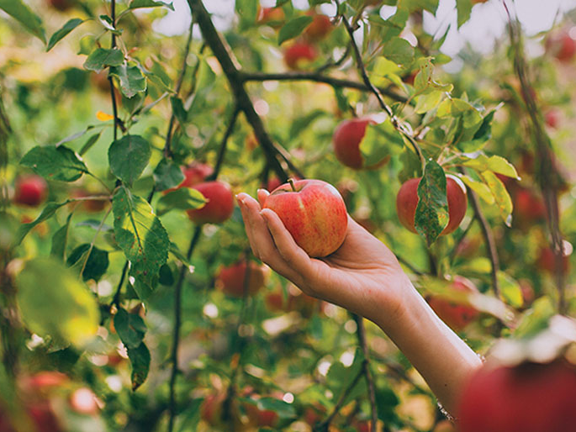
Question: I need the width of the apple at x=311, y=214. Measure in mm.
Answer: 73

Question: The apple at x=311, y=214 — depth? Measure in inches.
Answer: 21.2

